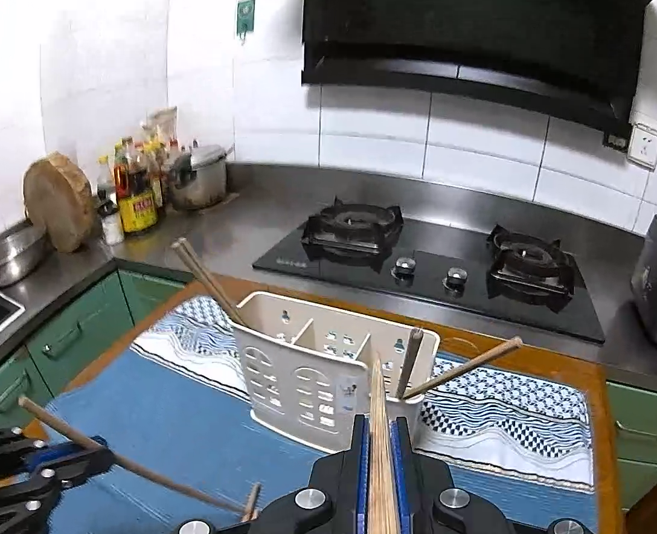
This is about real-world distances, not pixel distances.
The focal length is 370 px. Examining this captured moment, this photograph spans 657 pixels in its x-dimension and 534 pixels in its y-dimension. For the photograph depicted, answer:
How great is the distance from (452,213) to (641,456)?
2.700 feet

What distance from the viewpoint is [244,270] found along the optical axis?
2.600ft

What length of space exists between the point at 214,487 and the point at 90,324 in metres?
0.753

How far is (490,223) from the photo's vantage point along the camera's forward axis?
98.9 centimetres

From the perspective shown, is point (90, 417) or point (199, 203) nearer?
point (90, 417)

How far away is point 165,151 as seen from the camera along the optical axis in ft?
4.031

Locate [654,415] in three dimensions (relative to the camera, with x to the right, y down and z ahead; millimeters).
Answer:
(643, 264, 480)

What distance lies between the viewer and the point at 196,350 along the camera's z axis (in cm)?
51.9

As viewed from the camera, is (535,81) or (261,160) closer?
(535,81)

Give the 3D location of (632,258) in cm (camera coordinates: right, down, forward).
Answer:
(87.7, -7.1, 82.5)

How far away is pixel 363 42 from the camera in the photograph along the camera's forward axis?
856mm

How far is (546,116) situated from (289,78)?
0.753m

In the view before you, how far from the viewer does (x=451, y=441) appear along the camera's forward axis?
1.198 feet

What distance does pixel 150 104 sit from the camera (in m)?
1.185

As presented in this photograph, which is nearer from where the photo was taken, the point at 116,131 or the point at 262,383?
the point at 262,383

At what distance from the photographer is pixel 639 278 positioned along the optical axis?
0.626 metres

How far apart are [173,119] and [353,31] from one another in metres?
0.769
